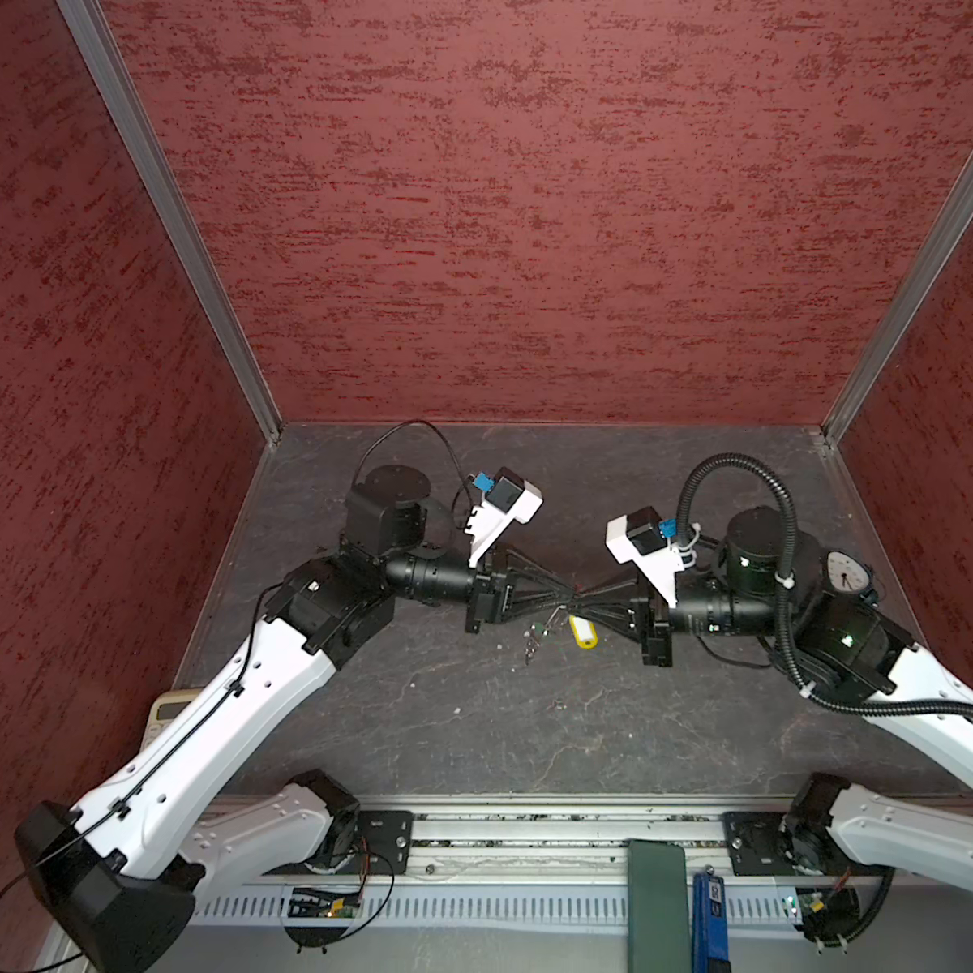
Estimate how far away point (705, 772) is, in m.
0.818
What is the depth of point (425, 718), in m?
0.859
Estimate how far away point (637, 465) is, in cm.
118.1
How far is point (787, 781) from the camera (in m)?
0.810
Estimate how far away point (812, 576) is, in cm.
48.9
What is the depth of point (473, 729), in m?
0.852
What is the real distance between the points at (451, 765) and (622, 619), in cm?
39.8
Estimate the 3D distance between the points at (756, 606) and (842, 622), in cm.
6.8
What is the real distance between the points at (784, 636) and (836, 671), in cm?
4.7
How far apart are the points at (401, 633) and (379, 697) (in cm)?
10.5
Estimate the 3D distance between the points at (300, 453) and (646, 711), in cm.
82.1
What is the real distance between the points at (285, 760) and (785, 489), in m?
0.767
